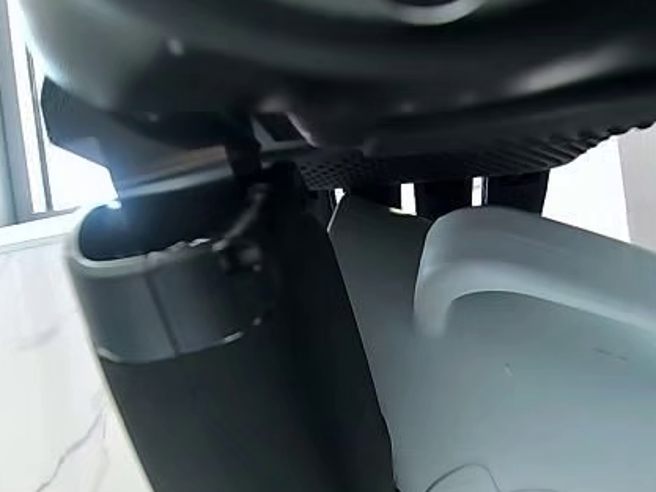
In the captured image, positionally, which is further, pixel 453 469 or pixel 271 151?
pixel 453 469

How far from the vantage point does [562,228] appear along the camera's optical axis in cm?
8.6

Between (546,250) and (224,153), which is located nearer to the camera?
(224,153)

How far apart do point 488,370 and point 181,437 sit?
57 millimetres

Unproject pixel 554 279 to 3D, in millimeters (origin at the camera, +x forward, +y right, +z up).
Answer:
(79, 40, -6)

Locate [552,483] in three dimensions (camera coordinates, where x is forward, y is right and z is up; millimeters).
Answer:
(88, 46, -48)

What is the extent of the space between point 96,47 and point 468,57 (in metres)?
0.038

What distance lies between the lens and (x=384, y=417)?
0.088m

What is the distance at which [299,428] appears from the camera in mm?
64

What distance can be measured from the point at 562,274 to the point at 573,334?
1.7 centimetres

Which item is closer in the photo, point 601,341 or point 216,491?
point 216,491

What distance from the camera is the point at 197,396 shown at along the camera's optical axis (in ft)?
0.201

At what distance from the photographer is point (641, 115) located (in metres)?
0.053

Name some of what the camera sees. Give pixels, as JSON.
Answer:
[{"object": "mug", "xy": [581, 429]}]

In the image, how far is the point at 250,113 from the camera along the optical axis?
5.8 cm

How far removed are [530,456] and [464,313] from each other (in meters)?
0.033

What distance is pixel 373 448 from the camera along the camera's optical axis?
0.249 ft

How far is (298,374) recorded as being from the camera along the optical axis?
0.208ft
